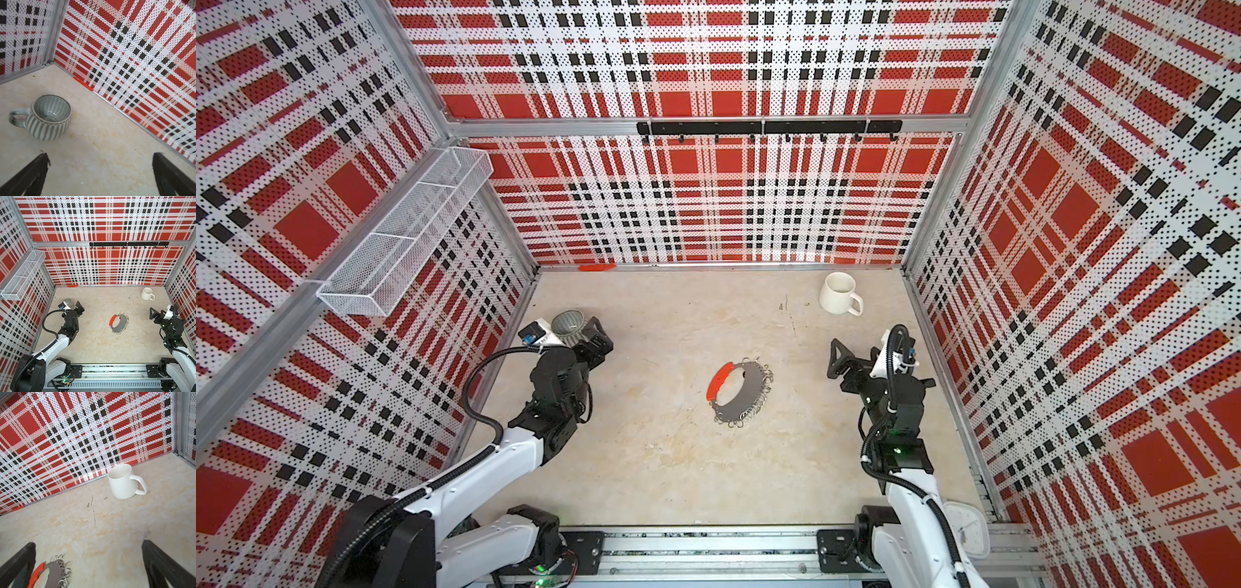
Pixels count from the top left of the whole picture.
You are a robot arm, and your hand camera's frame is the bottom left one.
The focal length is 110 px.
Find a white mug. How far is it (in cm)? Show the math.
Pixel: (122, 482)
Opposite edges: (109, 485), (141, 477)
Apparent size = √((141 - 109)² + (485 - 477)²) = 33 px
Actual size ≈ 9.7 cm
Distance = focal length × actual size / apparent size = 110 × 9.7 / 33 = 32.3 cm
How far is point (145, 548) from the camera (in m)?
0.091
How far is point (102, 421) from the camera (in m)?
0.460
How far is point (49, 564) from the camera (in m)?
0.336
